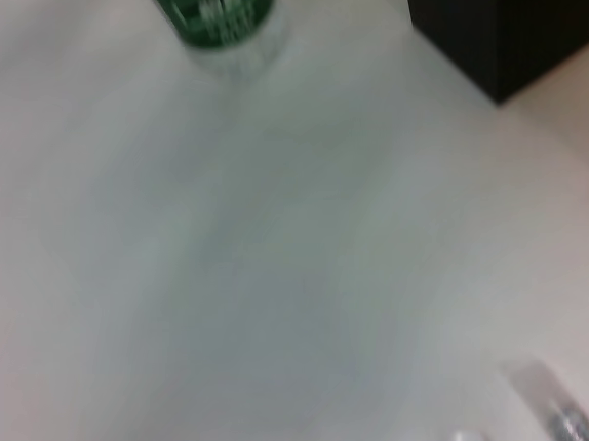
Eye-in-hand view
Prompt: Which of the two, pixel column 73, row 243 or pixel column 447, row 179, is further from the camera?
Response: Pixel column 73, row 243.

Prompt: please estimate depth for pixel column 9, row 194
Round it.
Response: 14 inches.

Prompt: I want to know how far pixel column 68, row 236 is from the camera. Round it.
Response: 13 inches.

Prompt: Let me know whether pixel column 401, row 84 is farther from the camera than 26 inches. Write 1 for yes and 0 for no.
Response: 0

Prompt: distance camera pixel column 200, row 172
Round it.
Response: 13 inches.

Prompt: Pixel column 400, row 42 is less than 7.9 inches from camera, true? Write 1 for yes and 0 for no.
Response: 0

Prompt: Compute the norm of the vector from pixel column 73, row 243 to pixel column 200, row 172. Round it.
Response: 3 inches.

